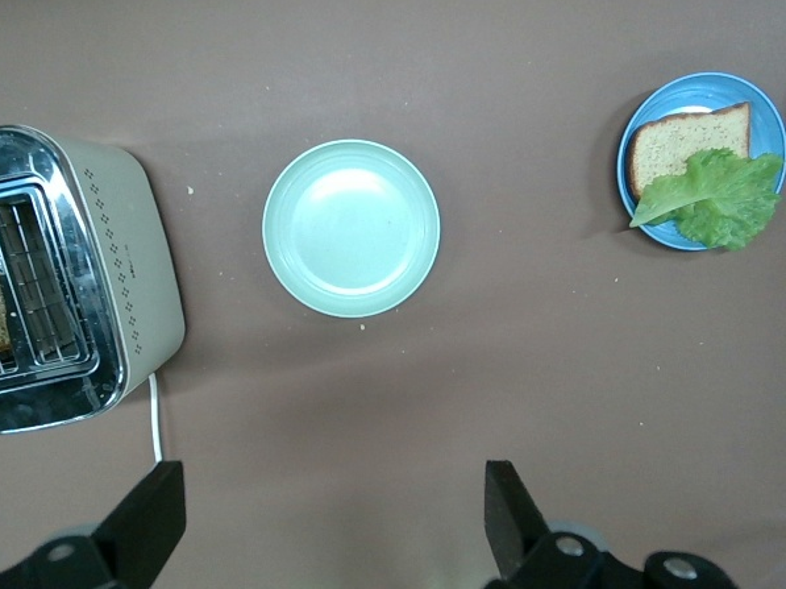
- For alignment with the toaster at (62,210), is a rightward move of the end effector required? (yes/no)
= no
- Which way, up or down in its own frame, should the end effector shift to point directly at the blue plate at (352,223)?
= up
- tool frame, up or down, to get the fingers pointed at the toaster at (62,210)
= up
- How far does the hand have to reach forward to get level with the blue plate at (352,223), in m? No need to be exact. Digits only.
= 0.43
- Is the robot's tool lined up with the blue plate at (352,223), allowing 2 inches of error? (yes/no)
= no
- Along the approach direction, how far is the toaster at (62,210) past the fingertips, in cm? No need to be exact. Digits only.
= 25
